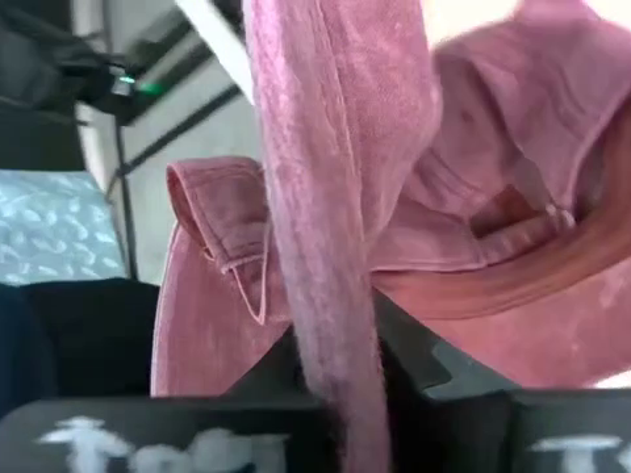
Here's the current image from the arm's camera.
Between the surface at 564,335 and the maroon hat at 334,264, the one that lies farther from the camera is the surface at 564,335.
From the maroon hat at 334,264 to the surface at 393,390 it is 0.022 m.
The segment joining the surface at 339,277 and the surface at 266,130 has a length of 0.028 m.
The scene depth at the surface at 312,231 is 0.071 m.
The camera sees the surface at 339,277 at a depth of 0.071 m.
